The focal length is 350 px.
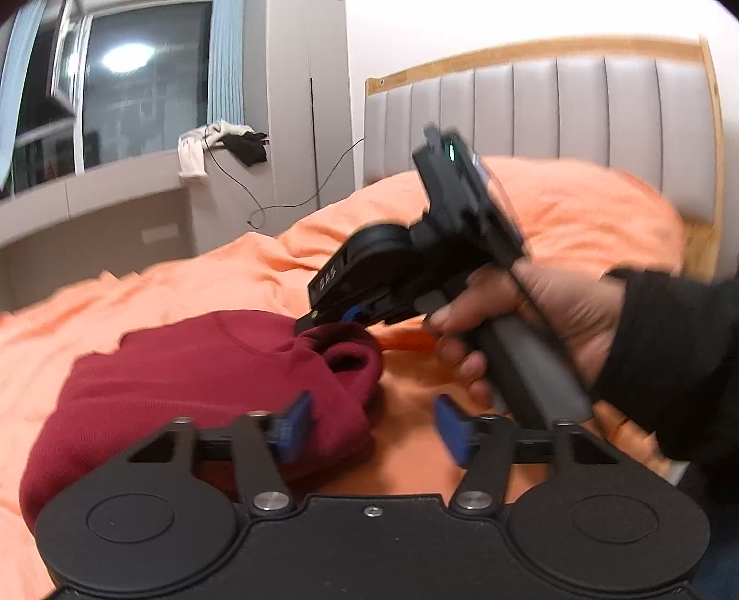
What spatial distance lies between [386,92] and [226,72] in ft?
4.141

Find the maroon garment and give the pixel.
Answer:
[194, 369]

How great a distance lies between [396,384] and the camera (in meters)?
0.252

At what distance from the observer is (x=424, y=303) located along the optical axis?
0.233 m

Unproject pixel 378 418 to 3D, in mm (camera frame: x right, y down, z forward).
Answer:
(-1, 60, 213)

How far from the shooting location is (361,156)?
1.904 m

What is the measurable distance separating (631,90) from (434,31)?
3.502ft

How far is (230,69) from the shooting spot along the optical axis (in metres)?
1.670

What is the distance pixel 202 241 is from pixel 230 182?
0.341m

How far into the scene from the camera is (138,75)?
1541 mm

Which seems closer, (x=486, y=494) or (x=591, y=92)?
(x=486, y=494)

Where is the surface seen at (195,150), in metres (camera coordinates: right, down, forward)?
(-0.906, -0.852, 1.374)

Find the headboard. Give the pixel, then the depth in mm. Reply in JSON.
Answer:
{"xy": [554, 102], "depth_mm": 776}

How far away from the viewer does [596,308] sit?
0.156 m

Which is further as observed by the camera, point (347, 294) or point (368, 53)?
point (368, 53)

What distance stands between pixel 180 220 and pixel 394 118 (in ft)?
4.864

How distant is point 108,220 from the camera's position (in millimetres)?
1573

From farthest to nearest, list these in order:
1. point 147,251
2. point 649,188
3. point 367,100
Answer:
point 147,251, point 367,100, point 649,188

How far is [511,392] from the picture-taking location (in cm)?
17.2
